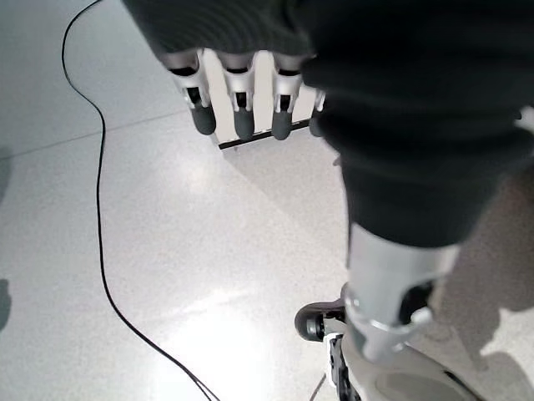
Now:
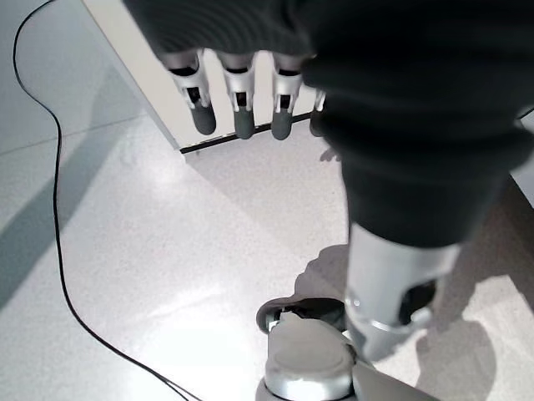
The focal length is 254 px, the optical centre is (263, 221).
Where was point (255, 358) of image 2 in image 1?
[293, 363]
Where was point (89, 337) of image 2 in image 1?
[126, 329]
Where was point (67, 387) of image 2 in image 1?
[102, 377]
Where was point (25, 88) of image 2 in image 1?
[72, 84]
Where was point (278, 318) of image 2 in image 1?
[320, 324]
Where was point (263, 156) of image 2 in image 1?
[303, 153]
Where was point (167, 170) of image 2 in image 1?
[205, 166]
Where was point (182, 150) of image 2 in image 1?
[220, 146]
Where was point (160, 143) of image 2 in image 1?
[199, 138]
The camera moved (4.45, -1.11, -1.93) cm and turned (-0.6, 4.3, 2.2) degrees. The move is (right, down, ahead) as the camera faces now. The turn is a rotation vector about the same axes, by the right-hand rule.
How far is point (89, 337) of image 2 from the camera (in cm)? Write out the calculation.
Match in image 1: (126, 329)
Lens distortion: small
Without the rotation = (126, 329) rotated by (0.6, -4.3, -2.2) degrees = (105, 336)
Shift in x = 105 - 89 = 16 px
Pixels from centre = 105 - 263 = -158 px
Depth = (focal length · move right - pixels from centre · move ahead) / shift = (254 · 4.45 - (-158) · (-1.93)) / 16 = (1130.3 - 304.94) / 16 = 825.36 / 16 = 51.6 cm
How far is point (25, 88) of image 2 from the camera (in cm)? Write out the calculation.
Match in image 1: (72, 84)
Lens distortion: small
Without the rotation = (72, 84) rotated by (0.6, -4.3, -2.2) degrees = (33, 80)
Shift in x = 33 - 25 = 8 px, too small to triangulate
Depth by eye ≈ 72.0 cm
